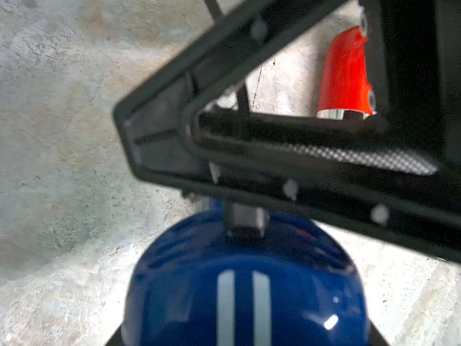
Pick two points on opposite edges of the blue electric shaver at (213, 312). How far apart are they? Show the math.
True span ~ 5.4 cm
Edges: (124, 312), (366, 312)
Apparent span = 366 - 124 = 242 px
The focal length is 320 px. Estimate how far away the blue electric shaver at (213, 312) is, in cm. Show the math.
Distance = focal length * true span / apparent span = 320 * 5.4 / 242 = 7.1 cm
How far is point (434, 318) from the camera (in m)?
0.24
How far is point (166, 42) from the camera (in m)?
0.17
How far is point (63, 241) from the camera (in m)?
0.15
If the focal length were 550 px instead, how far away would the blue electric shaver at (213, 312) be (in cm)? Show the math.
Distance = focal length * true span / apparent span = 550 * 5.4 / 242 = 12.3 cm
